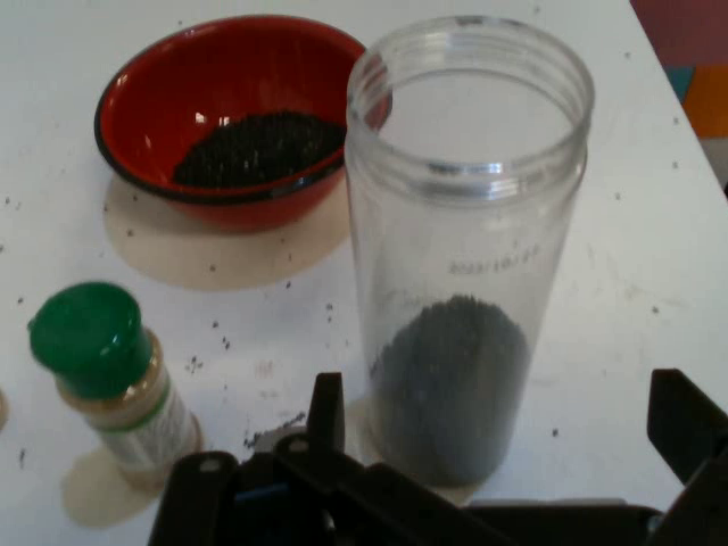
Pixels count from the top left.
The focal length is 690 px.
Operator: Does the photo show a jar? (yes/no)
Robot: yes
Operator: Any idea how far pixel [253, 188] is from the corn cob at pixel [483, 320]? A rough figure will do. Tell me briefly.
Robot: I can't spot any corn cob.
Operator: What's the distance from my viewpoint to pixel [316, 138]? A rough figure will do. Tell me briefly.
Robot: Pixel [316, 138] sits about 38 centimetres away.
